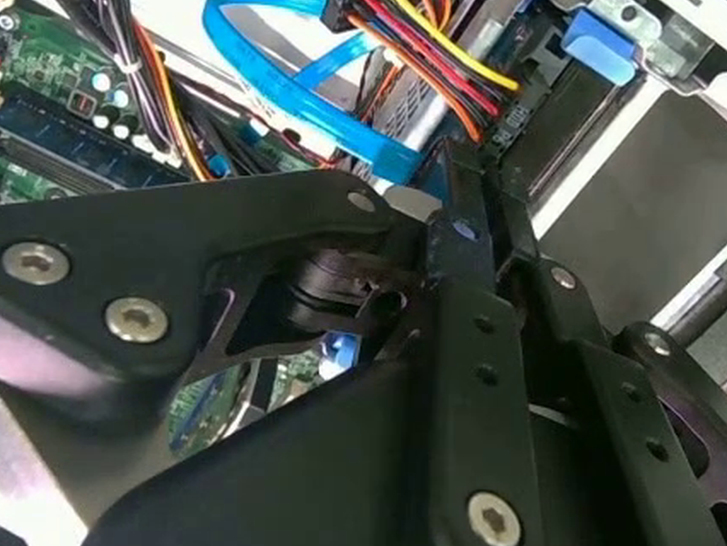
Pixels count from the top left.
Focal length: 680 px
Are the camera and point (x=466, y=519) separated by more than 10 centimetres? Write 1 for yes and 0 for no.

0

